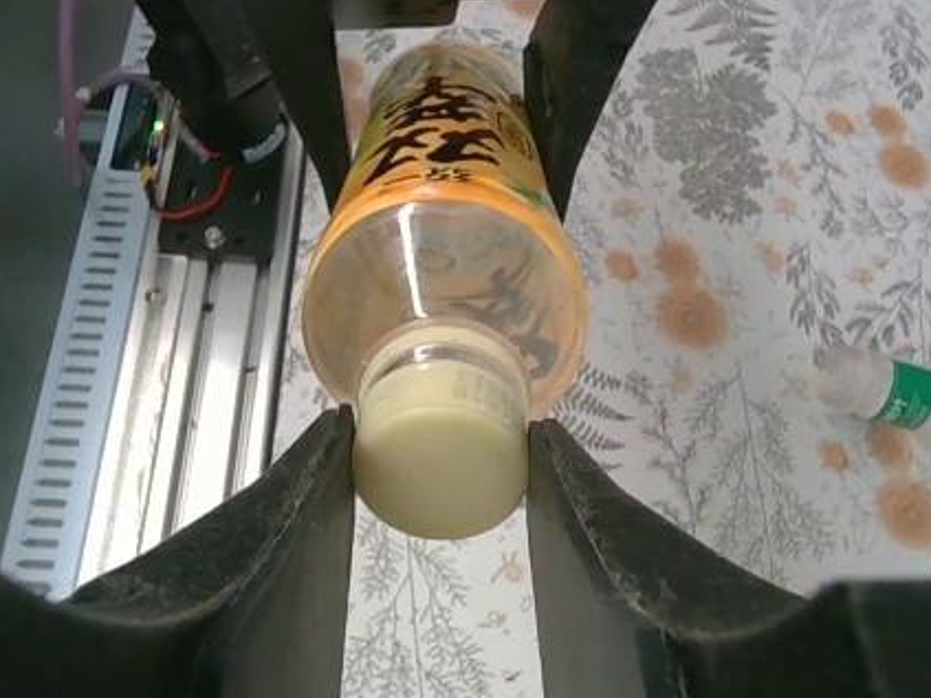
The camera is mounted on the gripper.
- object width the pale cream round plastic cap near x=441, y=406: 2.7 cm
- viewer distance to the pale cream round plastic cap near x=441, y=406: 13.8 cm
